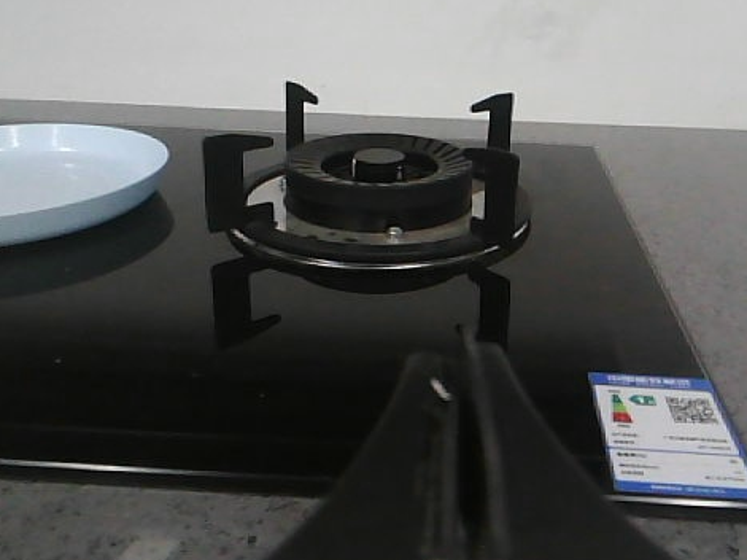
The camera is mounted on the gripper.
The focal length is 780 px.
The left/right displacement of the blue label located at (671, 438) relative to the tool tip is 2.9 in to the right.
Relative to where the jaws point in the wrist view, the blue label located at (671, 438) is 3.9 in down.
The blue label located at (671, 438) lies at roughly 10.5 in from the camera.
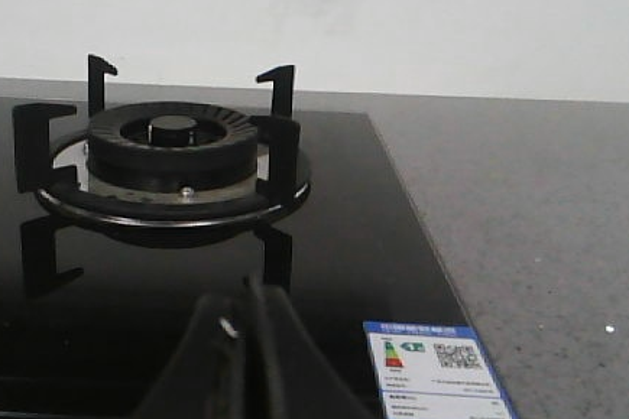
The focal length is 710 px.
The left/right displacement of the blue energy label located at (441, 379) relative to the tool tip is 3.0 in to the right.
Relative to where the jaws point in the wrist view, the blue energy label located at (441, 379) is 4.0 in down.
The bare burner located at (169, 156) lies at roughly 16.1 in from the camera.
